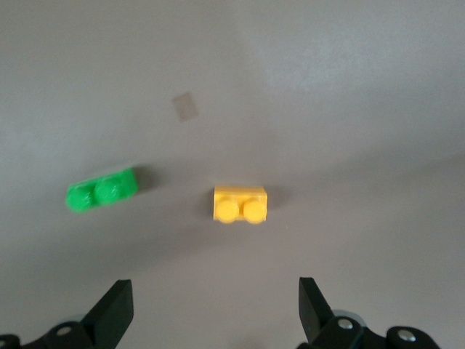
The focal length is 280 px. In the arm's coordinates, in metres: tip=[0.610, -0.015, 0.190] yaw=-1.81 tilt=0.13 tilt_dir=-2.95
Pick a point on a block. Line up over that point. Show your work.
Block: pixel (235, 203)
Going straight down, the gripper lands at: (218, 203)
Offset right in the picture: about 0.020 m
Offset up in the picture: about 0.000 m
Picture right, in the arm's axes = (cos(yaw), sin(yaw)) = (cos(-1.81), sin(-1.81)) = (-0.237, -0.972)
Picture up, in the arm's axes = (-sin(yaw), cos(yaw)) = (0.972, -0.237)
Move = offset right * picture right + offset up * picture up = 0.020 * (-0.237, -0.972) + 0.000 * (0.972, -0.237) = (-0.005, -0.019) m
Goal = tip + move = (0.610, -0.015) + (-0.005, -0.019) = (0.605, -0.034) m
Length of the move = sqrt((-0.005)^2 + (-0.019)^2) = 0.01965 m
Already lined up (within 0.02 m)? 0.01965 < 0.02, so yes
